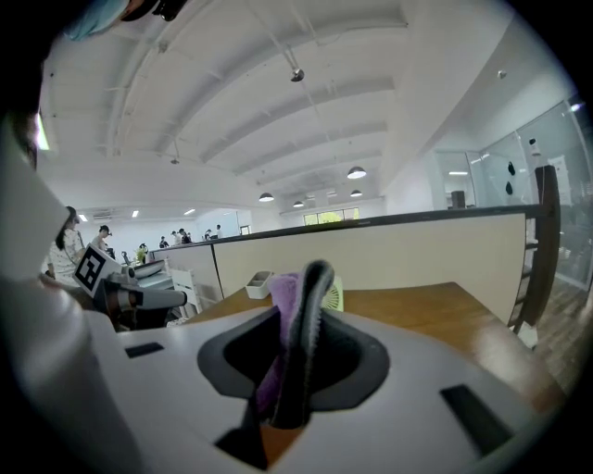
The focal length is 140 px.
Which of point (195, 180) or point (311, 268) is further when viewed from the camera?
point (195, 180)

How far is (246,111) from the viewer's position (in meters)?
2.353

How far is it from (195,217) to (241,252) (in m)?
5.578

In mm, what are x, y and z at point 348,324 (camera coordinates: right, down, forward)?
(28, 49, 69)

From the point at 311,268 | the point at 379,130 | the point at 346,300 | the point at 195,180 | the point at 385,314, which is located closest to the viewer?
the point at 311,268

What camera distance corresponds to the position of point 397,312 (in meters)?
0.342

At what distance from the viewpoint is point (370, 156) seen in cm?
416.7

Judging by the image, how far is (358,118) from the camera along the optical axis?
8.891 ft

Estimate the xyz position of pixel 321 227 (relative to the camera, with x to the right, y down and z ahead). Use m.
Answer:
(0.093, -0.043, 0.574)

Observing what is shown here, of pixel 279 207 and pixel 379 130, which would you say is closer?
pixel 379 130

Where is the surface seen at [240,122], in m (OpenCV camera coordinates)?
(-1.390, -2.744, 2.630)

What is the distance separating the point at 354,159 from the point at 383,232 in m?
5.012

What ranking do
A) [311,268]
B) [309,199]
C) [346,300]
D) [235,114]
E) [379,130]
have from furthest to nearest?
[309,199]
[379,130]
[235,114]
[346,300]
[311,268]

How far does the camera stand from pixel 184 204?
3443mm

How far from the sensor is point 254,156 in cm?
405.4

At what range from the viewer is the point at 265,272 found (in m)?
0.676

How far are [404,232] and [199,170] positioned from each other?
525.2 centimetres

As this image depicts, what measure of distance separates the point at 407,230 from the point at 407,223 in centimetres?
2.4

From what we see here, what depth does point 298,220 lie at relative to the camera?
621.8cm

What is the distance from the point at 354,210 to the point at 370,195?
920 millimetres

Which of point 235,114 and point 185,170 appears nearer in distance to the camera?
point 235,114

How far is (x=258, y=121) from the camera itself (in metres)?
2.755

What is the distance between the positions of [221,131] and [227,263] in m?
3.675
